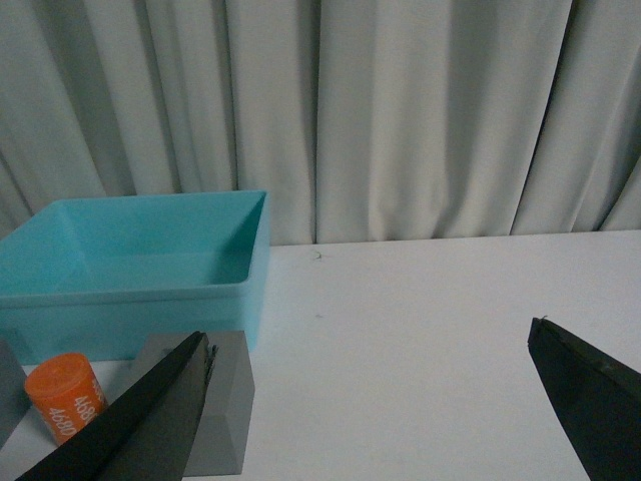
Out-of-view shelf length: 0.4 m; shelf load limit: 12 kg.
The spot at pixel (554, 335) and the spot at pixel (61, 119): which one is nearer to the camera?
Answer: Between the spot at pixel (554, 335) and the spot at pixel (61, 119), the lens is nearest to the spot at pixel (554, 335).
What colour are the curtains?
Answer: Pale grey
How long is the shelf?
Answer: The shelf is 0.4 m long.
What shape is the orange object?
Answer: A short cylinder
Given the point at (223, 406) and the spot at pixel (309, 445), return the one farther from the camera.
Answer: Of the point at (223, 406) and the spot at pixel (309, 445), the more remote from the camera is the spot at pixel (309, 445).
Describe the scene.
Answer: A white table stands in front of pale grey curtains, with an open light-blue bin on its left side. Near the bin are grey blocks and an orange cylinder with white lettering. Dark gripper fingers reach in from the lower left and lower right.
From the camera's point of view, which is nearer: the spot at pixel (372, 320) or the cylinder at (66, 396)?
Answer: Between the spot at pixel (372, 320) and the cylinder at (66, 396), the one that comes first in depth is the cylinder at (66, 396).
